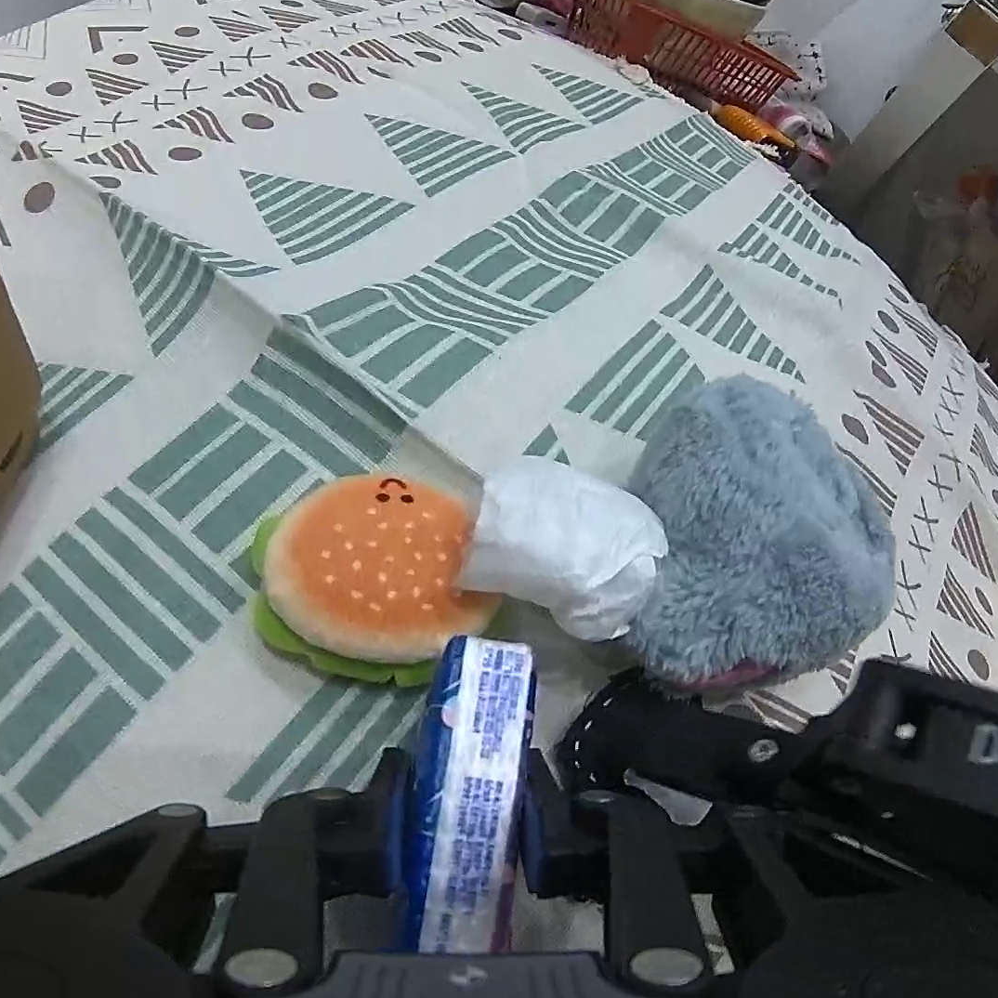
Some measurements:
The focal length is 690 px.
Q: The fluffy blue-grey plush at pixel x=779, y=570 is the target. Which way does the burger-shaped toy at pixel x=361, y=565 have to move in the image to reach it, right or left?
(A) right
(B) left
A: A
Q: Is the burger-shaped toy at pixel x=361, y=565 too wide to fit between gripper fingers that open to 0.037 metres?
(A) No
(B) Yes
A: B
